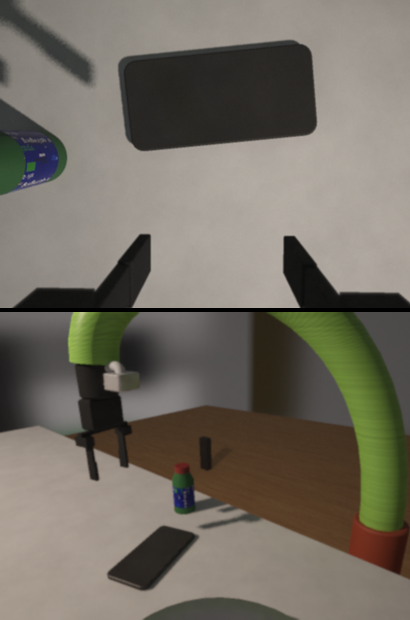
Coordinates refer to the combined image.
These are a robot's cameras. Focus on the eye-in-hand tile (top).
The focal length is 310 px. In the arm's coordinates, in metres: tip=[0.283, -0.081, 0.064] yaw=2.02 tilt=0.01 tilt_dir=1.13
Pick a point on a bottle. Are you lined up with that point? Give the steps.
Bottle: pixel (20, 160)
Going straight down, the gripper lands at: (216, 195)
Error right in the picture ≈ -0.131 m
Error up in the picture ≈ 0.035 m
Picture right, in the arm's axes = (cos(yaw), sin(yaw)) = (cos(2.02), sin(2.02)) = (-0.434, 0.901)
Picture up, in the arm's axes = (-sin(yaw), cos(yaw)) = (-0.901, -0.434)
Move = error right × picture right + error up × picture up = -0.131 × (-0.434, 0.901) + 0.035 × (-0.901, -0.434) = (0.025, -0.133) m
New position = tip + move = (0.283, -0.081) + (0.025, -0.133) = (0.308, -0.214) m
Length of the move = √(0.025² + (-0.133)²) = 0.135 m
Lined up (within 0.02 m)? 0.135 ≥ 0.02, so no
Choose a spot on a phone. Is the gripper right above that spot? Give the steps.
Phone: pixel (221, 97)
Going straight down, the gripper lands at: (216, 195)
Error right in the picture ≈ 0.004 m
Error up in the picture ≈ 0.084 m
Picture right, in the arm's axes = (cos(yaw), sin(yaw)) = (cos(2.02), sin(2.02)) = (-0.434, 0.901)
Picture up, in the arm's axes = (-sin(yaw), cos(yaw)) = (-0.901, -0.434)
Move = error right × picture right + error up × picture up = 0.004 × (-0.434, 0.901) + 0.084 × (-0.901, -0.434) = (-0.077, -0.033) m
New position = tip + move = (0.283, -0.081) + (-0.077, -0.033) = (0.206, -0.114) m
Length of the move = √((-0.077)² + (-0.033)²) = 0.084 m
Lined up (within 0.02 m)? 0.084 ≥ 0.02, so no
